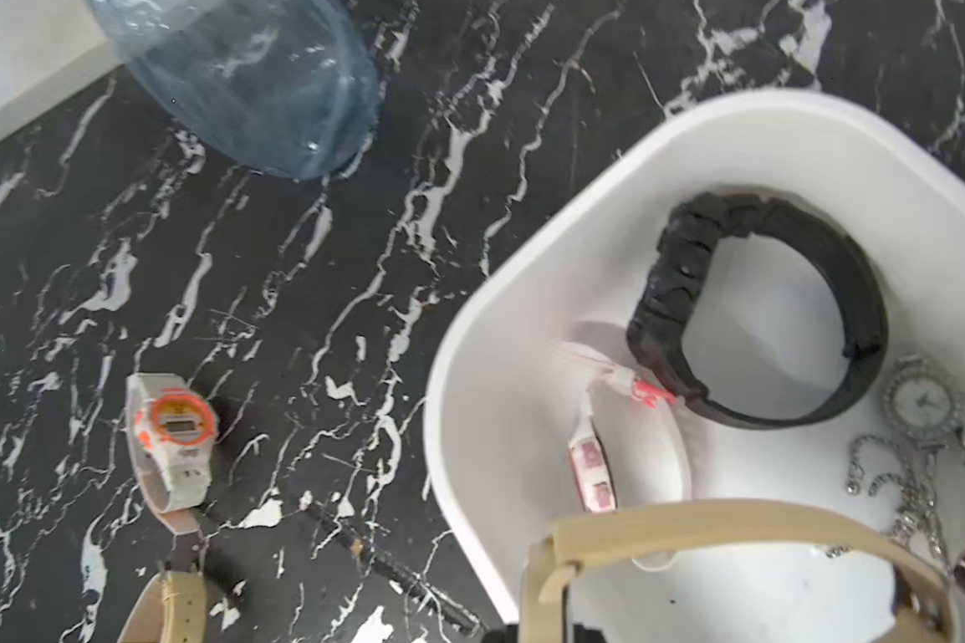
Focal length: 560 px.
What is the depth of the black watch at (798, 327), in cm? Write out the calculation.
Real span ≈ 8.6 cm
Edges: (649, 274), (883, 358)
Span in pixels = √((883 - 649)² + (358 - 274)²) = 249 px
Depth = focal length · real span / span in pixels = 560 · 8.6 / 249 = 19.3 cm
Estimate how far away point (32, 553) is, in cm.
28.4
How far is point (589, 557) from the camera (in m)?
0.080
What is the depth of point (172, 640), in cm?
22.4
